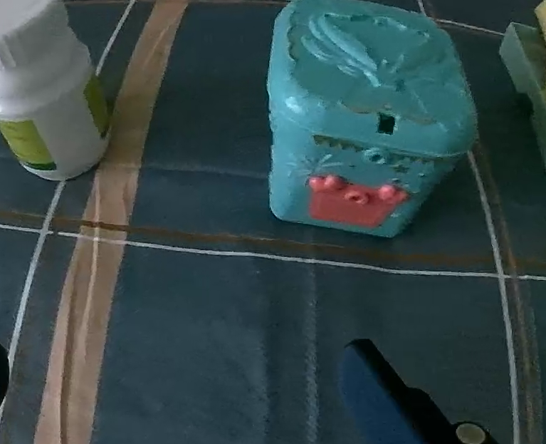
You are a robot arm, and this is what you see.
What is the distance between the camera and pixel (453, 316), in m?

~0.195 m

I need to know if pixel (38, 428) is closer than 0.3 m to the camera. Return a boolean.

True

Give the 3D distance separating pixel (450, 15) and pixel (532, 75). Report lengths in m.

~0.111 m

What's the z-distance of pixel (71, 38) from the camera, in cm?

~17.1 cm

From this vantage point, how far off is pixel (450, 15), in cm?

~32.5 cm

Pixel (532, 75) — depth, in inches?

~9.7 in

